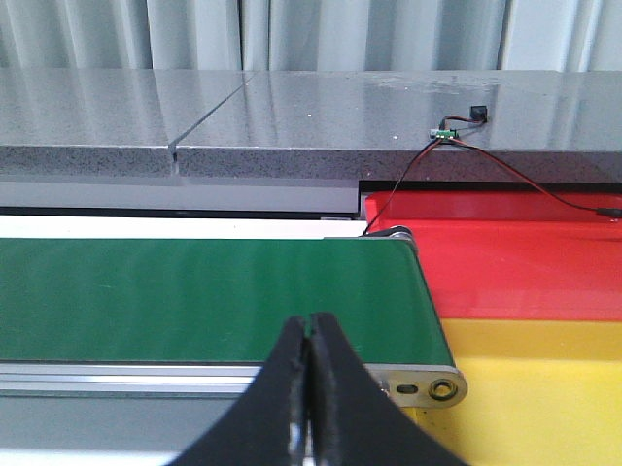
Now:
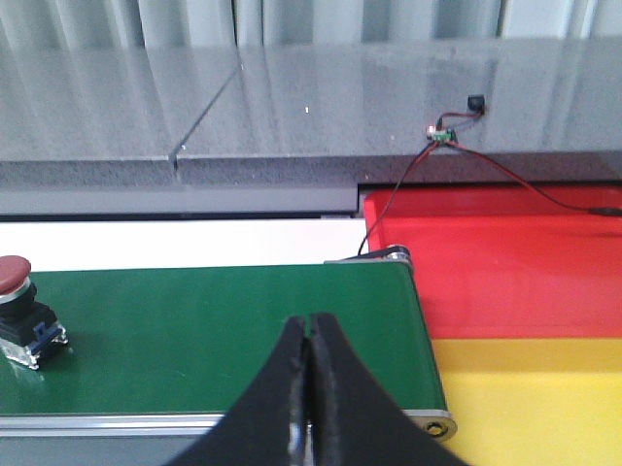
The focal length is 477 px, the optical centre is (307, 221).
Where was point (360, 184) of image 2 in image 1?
[361, 182]
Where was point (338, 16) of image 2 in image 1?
[342, 44]
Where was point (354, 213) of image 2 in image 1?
[354, 215]
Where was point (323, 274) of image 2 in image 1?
[322, 249]
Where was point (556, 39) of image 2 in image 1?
[555, 72]
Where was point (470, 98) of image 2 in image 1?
[473, 107]
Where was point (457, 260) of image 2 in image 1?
[461, 257]
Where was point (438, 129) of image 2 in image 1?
[442, 129]
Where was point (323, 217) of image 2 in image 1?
[322, 219]
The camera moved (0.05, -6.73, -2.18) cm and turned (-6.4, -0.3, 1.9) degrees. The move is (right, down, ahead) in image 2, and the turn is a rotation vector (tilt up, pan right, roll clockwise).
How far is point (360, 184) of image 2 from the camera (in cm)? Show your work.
Same point in image 1: (361, 182)
Lens distortion: small
Without the rotation = (361, 182) rotated by (6.4, 0.3, -1.9) degrees = (362, 126)
Disparity in y = 126 − 184 = -58 px
Pixels from centre = 126 − 221 = -95 px
Depth = (focal length × move down − pixels from centre × move ahead) / disparity = (477 × (-6.73) − (-95) × (-2.18)) / (-58) = (-3210.21 − 207.1) / (-58) = -3417.31 / (-58) = 58.9 cm
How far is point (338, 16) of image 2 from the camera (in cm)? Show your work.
Same point in image 1: (342, 44)
Lens distortion: small
Without the rotation = (342, 44) rotated by (6.4, 0.3, -1.9) degrees = (339, -21)
Disparity in y = -21 − 16 = -37 px
Pixels from centre = -21 − 221 = -242 px
Depth = (focal length × move down − pixels from centre × move ahead) / disparity = (477 × (-6.73) − (-242) × (-2.18)) / (-37) = (-3210.21 − 527.56) / (-37) = -3737.77 / (-37) = 101.0 cm
